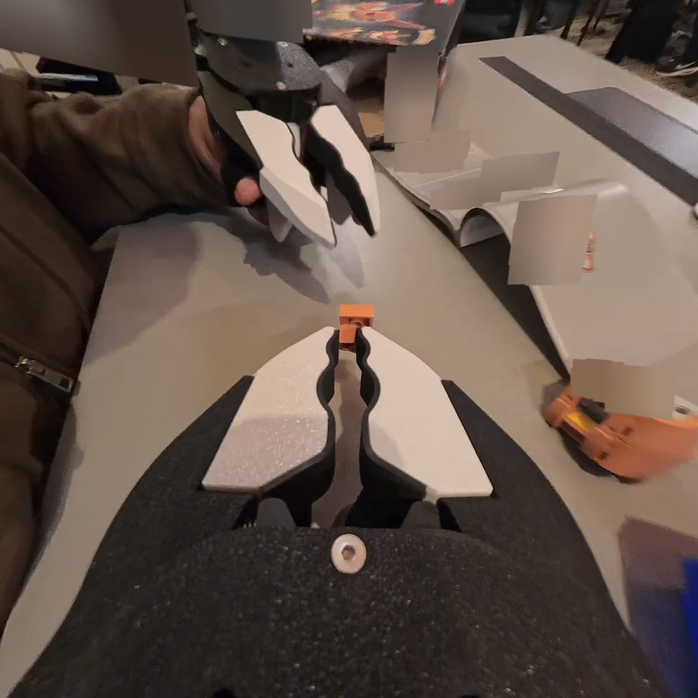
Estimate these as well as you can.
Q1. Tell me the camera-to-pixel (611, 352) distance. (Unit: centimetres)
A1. 20.3 centimeters

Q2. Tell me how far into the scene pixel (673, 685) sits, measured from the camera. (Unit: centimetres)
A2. 12.5 centimeters

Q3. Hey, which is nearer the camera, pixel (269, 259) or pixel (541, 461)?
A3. Pixel (541, 461)

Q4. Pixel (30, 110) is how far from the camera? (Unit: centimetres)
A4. 25.3 centimeters

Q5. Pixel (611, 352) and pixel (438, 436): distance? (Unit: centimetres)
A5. 20.3 centimeters

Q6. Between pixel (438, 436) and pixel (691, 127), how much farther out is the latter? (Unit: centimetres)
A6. 30.0 centimeters

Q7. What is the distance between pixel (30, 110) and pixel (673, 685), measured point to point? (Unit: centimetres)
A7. 55.7 centimeters

